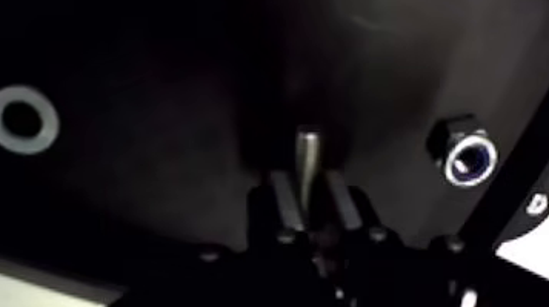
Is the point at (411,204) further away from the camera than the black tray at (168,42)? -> yep
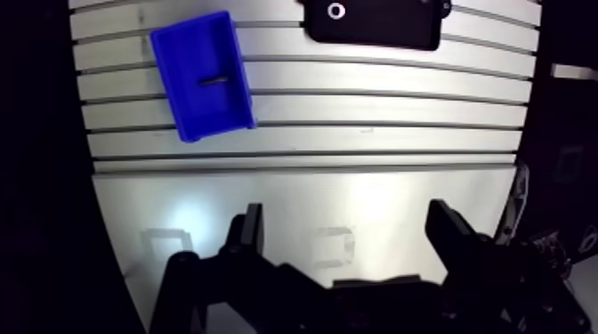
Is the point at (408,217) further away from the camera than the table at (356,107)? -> yep
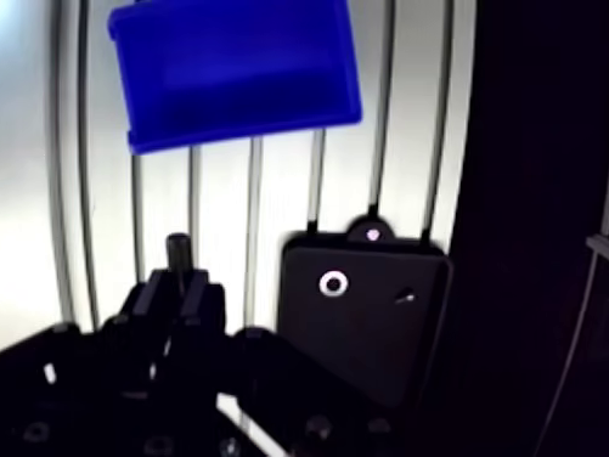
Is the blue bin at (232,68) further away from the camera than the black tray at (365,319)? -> nope
